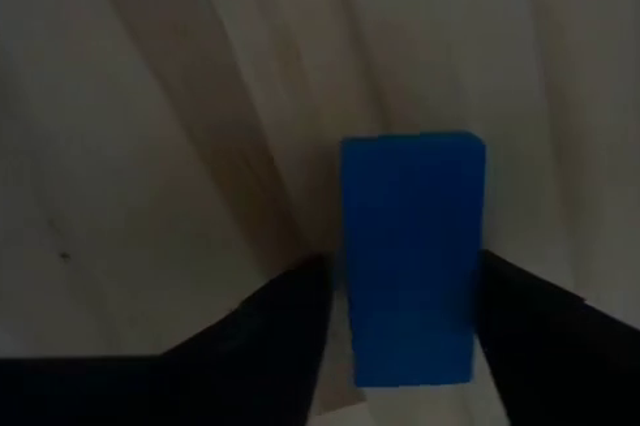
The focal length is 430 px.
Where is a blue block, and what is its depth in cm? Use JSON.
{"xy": [411, 176], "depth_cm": 8.1}
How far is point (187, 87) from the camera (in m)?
0.080
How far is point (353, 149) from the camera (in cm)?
8.1
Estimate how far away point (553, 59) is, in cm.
8.0
